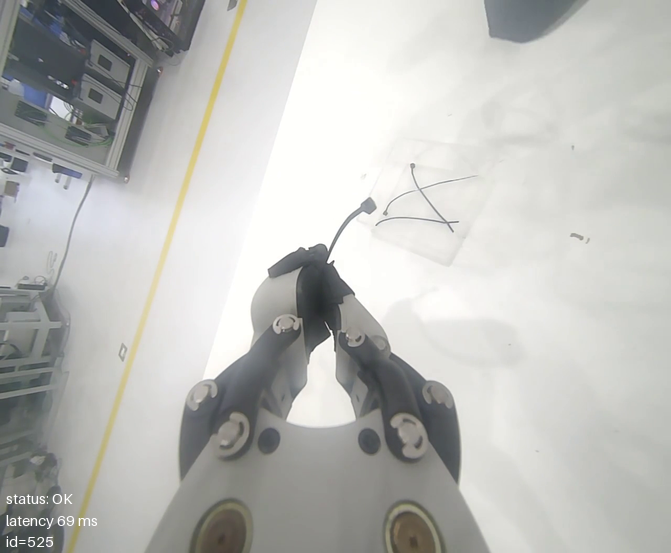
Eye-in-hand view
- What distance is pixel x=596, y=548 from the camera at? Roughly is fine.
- The camera is 16 centimeters from pixel x=596, y=548.
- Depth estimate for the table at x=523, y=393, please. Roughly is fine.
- Looks like 19 centimeters.
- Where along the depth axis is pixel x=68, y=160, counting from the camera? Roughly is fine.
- Depth: 210 centimeters.
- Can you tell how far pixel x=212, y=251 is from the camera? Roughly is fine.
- It's 159 centimeters away.
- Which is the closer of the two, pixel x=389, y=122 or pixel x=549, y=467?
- pixel x=549, y=467
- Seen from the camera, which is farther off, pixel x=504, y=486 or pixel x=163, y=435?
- I think pixel x=163, y=435.
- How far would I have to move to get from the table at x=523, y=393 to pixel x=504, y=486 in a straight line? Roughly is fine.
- I'd say 7 centimeters.
